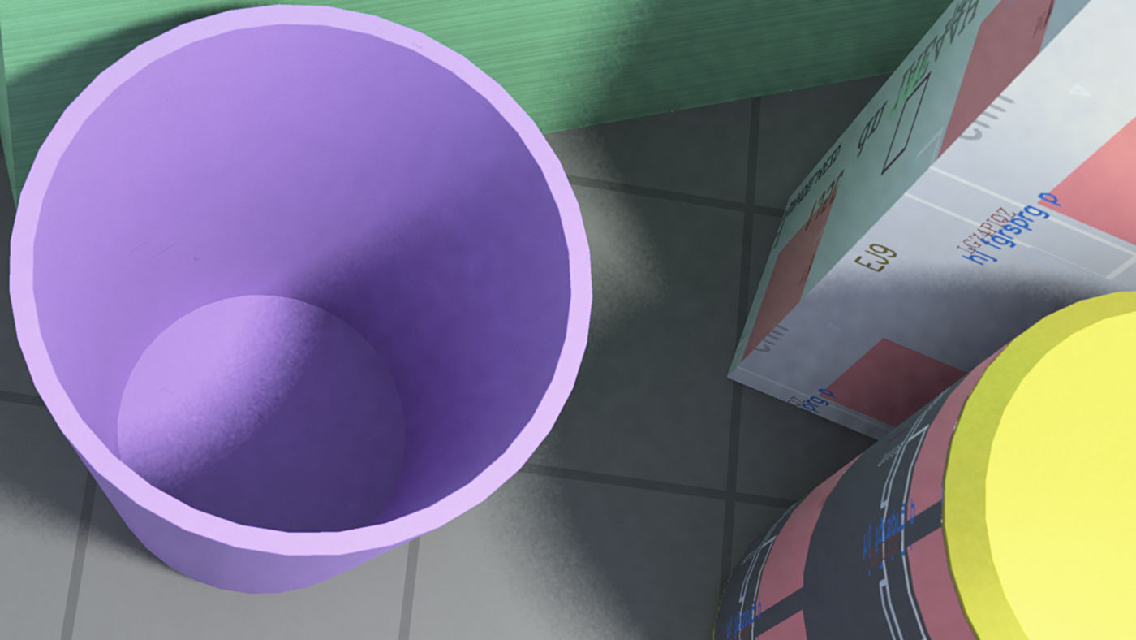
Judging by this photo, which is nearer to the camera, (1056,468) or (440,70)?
(1056,468)

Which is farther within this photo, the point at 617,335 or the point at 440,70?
the point at 617,335

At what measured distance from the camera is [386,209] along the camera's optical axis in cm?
35.6

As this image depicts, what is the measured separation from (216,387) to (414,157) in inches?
2.75

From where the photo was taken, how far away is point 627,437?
15.83 inches

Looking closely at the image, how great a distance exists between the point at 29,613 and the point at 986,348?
0.543 feet

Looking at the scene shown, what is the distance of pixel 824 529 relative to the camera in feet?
1.101

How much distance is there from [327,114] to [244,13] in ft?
0.091

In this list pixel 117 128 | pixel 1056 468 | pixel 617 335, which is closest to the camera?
pixel 1056 468

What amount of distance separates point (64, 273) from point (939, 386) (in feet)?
0.492

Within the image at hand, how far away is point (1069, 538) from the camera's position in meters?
0.281

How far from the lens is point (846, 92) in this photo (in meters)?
0.433

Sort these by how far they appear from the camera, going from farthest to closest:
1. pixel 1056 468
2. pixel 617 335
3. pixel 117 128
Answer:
pixel 617 335, pixel 117 128, pixel 1056 468

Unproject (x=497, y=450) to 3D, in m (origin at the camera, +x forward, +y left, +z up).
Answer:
(0.309, 0.010, -0.018)

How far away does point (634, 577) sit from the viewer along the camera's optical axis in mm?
394

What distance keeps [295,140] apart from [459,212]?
0.028 metres

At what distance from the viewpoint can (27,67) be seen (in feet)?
1.080

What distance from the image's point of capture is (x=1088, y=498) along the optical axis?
0.928 ft

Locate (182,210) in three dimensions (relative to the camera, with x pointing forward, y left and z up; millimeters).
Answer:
(353, 62, 17)

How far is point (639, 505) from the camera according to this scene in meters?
0.399

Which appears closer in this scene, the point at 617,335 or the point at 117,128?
the point at 117,128

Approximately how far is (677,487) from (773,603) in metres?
0.051

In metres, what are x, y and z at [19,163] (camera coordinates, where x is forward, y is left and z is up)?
(0.364, 0.091, 0.026)
